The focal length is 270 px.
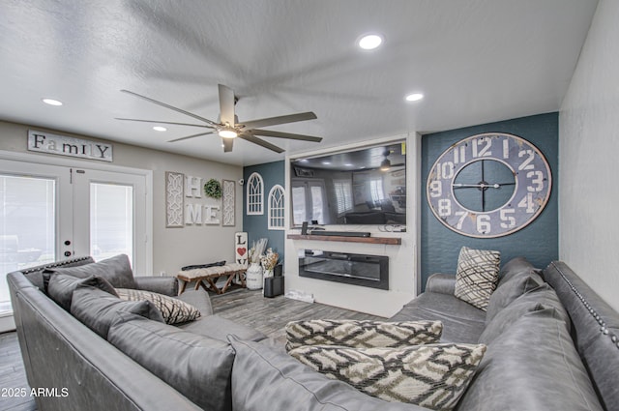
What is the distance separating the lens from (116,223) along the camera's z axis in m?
3.89

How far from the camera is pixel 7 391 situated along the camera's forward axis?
6.56 feet

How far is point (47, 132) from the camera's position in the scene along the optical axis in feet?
10.8

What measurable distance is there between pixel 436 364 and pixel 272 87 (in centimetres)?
218

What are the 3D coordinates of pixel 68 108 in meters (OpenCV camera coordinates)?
(-2.41, -0.96, 2.68)

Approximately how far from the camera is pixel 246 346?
0.80m

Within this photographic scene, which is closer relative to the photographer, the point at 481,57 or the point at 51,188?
the point at 481,57

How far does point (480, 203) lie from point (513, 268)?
89 centimetres

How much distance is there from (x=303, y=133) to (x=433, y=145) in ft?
5.48

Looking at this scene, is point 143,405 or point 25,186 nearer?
point 143,405

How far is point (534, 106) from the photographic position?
261cm

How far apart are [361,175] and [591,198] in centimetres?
242

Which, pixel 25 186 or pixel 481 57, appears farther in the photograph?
pixel 25 186

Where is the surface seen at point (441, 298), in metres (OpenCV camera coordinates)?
(1.27, 0.89, 2.58)

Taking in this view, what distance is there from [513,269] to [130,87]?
3.64 meters

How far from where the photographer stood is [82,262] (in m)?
2.47

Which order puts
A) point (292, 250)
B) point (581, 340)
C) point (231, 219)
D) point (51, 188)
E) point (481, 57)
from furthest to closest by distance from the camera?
1. point (231, 219)
2. point (292, 250)
3. point (51, 188)
4. point (481, 57)
5. point (581, 340)

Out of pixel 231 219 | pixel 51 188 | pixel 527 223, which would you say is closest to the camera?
pixel 527 223

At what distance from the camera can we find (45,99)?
8.08 feet

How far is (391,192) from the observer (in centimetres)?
354

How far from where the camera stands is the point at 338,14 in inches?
56.2

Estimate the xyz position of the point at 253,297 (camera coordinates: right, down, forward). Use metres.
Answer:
(-0.91, 1.51, 4.42)

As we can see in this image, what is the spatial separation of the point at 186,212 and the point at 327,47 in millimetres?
3907
